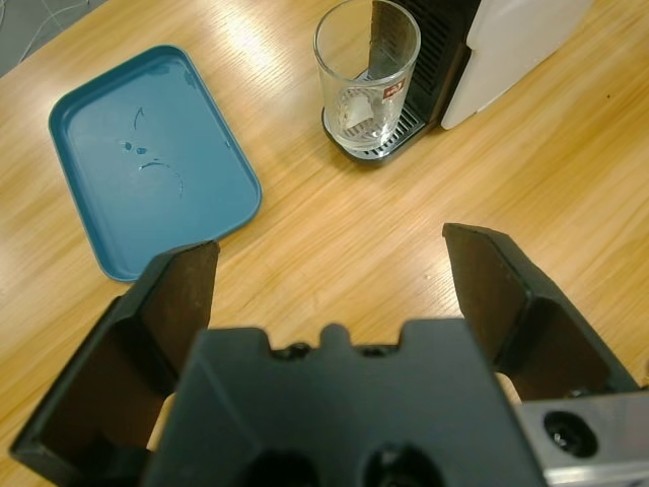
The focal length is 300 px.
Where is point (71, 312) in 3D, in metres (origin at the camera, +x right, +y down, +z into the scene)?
(-0.250, 0.048, 0.286)

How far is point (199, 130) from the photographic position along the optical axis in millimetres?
318

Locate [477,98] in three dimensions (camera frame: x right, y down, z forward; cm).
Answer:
(13.4, -15.1, 27.6)

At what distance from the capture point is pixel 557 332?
7.1 centimetres

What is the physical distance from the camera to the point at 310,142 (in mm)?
311

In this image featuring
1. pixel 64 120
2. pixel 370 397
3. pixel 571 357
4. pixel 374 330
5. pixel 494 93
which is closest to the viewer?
pixel 370 397

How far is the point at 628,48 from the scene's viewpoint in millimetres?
315

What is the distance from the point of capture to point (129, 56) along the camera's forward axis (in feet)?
1.131

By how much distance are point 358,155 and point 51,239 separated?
321 mm

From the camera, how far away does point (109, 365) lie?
68 millimetres

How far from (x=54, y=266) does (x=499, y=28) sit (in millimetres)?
431

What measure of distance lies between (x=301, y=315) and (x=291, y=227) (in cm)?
8.5

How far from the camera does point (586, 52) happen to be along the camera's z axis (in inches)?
12.43

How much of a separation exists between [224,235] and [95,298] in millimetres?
137

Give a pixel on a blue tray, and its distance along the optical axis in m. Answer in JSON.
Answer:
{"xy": [152, 163], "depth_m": 0.312}

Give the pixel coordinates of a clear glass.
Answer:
[366, 81]

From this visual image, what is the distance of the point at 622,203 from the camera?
28.0cm

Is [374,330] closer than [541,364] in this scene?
No

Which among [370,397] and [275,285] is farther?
[275,285]
